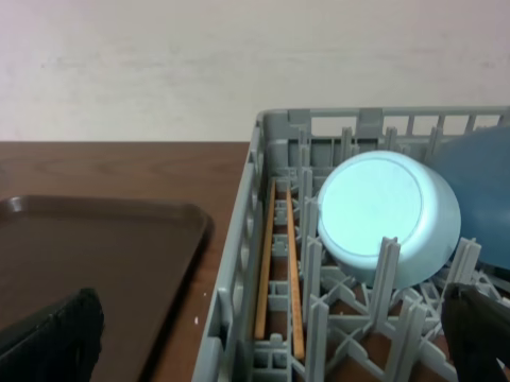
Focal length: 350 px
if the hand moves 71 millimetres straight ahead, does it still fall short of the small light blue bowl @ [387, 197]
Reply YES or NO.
YES

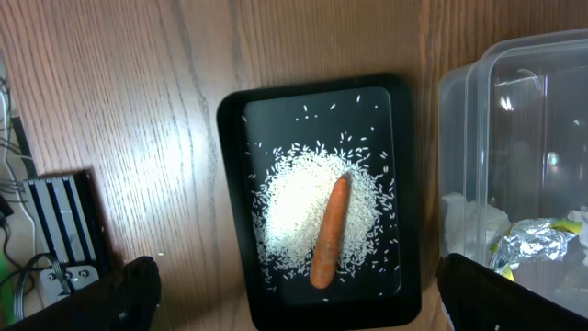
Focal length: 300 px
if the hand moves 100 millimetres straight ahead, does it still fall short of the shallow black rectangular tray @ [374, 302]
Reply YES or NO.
YES

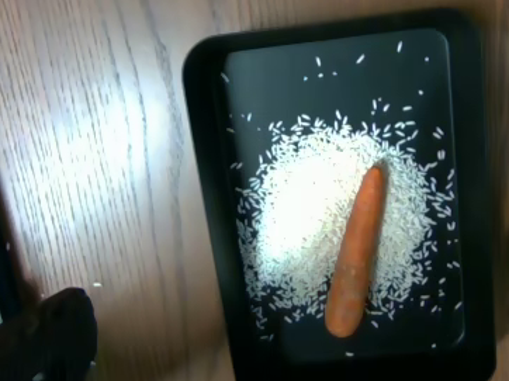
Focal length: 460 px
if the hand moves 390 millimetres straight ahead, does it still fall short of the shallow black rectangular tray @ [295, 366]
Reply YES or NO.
NO

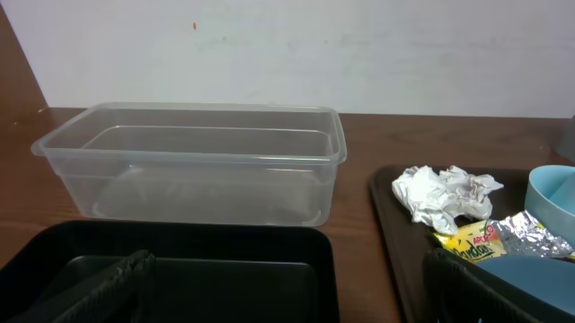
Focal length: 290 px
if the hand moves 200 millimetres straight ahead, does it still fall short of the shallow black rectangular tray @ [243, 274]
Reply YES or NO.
NO

